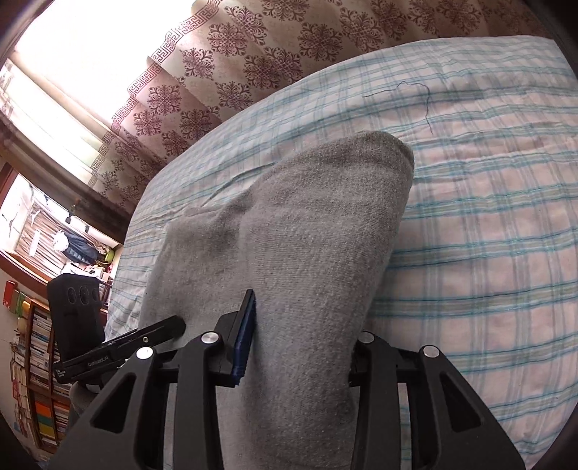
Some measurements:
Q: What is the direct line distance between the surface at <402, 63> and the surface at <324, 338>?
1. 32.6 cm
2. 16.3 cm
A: 1
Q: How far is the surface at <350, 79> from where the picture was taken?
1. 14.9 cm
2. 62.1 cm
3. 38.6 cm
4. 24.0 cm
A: 4
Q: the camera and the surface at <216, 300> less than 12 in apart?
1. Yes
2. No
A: 1
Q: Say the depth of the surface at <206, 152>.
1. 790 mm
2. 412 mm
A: 2
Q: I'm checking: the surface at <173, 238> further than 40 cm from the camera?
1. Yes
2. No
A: 2
